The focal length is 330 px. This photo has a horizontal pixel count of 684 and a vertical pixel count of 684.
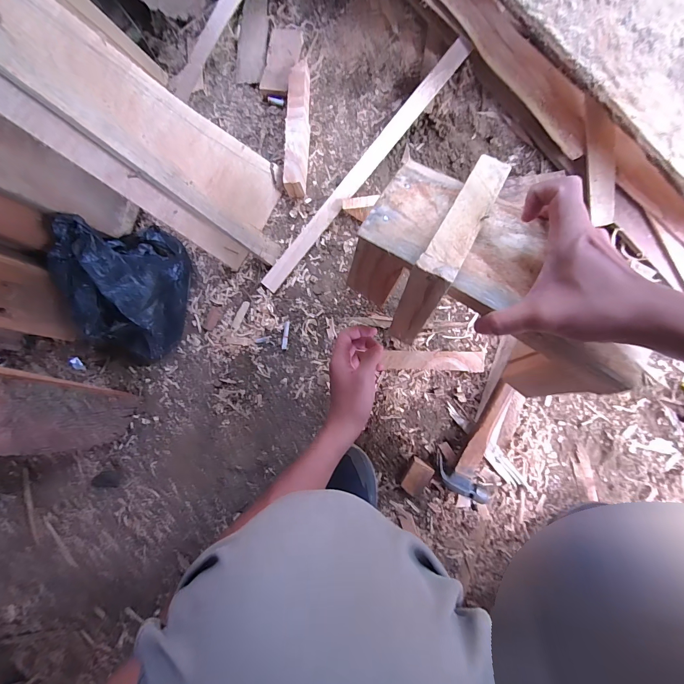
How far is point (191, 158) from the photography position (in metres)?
0.446

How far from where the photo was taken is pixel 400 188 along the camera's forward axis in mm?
319

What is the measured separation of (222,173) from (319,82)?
25.8 centimetres

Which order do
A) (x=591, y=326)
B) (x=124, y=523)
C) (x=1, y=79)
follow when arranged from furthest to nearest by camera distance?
1. (x=124, y=523)
2. (x=1, y=79)
3. (x=591, y=326)

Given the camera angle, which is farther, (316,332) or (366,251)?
(316,332)

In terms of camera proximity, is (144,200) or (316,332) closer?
(144,200)

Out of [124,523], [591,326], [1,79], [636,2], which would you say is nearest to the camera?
[591,326]

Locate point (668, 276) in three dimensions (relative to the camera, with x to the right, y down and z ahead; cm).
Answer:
(48.7, -9.7, 49.9)

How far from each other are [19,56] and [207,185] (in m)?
0.205

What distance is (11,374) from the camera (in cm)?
41.7

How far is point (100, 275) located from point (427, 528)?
63.0cm

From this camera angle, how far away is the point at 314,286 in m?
0.556

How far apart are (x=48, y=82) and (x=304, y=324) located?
1.281ft

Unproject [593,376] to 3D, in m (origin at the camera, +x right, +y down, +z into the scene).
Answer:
(0.214, 0.029, 0.283)

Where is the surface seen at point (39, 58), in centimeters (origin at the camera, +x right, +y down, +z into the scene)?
(-27.4, -25.7, 30.3)

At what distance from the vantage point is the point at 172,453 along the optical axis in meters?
0.580

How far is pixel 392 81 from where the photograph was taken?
0.551 meters

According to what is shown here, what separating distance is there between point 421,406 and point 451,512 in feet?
0.555

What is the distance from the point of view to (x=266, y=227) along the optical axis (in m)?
0.566

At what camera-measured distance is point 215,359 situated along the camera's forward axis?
574 mm

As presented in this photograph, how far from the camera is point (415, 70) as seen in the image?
0.543 m

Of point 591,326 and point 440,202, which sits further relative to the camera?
point 440,202

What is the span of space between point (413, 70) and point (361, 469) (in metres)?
0.645
